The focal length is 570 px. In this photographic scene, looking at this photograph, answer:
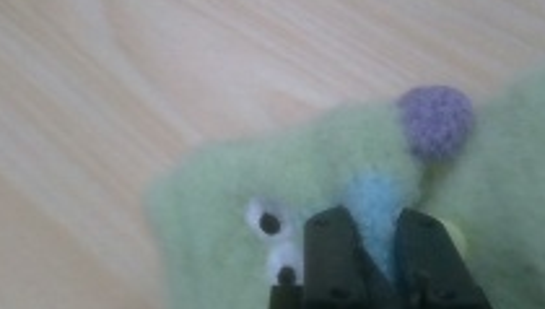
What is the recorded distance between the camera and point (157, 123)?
6.64 inches

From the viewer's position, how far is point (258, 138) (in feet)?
0.52

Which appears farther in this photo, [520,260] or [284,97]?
[284,97]

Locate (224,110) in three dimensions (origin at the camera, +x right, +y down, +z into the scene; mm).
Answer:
(-13, -12, 164)

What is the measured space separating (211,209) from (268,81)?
4.2cm

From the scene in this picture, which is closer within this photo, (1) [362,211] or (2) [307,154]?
(1) [362,211]

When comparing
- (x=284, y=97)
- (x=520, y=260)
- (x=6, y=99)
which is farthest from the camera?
(x=6, y=99)

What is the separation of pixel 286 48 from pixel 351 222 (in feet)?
0.24

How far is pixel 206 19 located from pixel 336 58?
4.3 centimetres

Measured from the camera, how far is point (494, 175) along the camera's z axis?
4.57 inches

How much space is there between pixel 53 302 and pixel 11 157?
0.159 ft

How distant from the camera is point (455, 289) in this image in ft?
0.25

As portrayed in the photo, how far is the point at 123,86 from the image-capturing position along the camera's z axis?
17.6 cm

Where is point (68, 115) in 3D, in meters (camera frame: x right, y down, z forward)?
(-0.061, -0.011, 0.178)

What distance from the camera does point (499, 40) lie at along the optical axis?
149mm

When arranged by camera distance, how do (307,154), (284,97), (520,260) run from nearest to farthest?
(520,260), (307,154), (284,97)

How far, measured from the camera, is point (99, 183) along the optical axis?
0.550 ft

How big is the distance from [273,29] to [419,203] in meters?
0.07

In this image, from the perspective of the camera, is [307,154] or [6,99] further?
[6,99]

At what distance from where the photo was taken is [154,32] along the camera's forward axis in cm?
17.9

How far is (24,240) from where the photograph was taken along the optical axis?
0.17 metres

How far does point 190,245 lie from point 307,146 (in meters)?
0.04

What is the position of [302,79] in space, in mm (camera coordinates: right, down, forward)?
(9, -21, 161)
